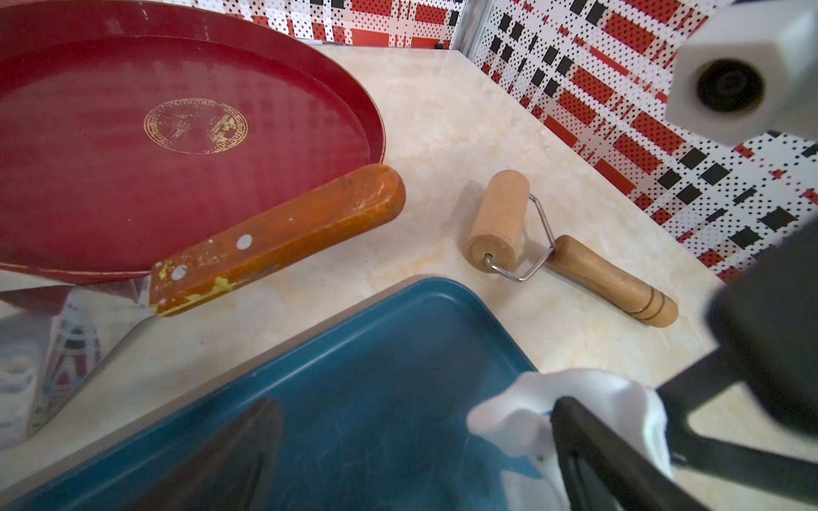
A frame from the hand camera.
Width-wise, the spatula handle at (359, 201) comes in at 0.9 in.
A ruler laid along the spatula handle at (359, 201) would read about 4.4 in.
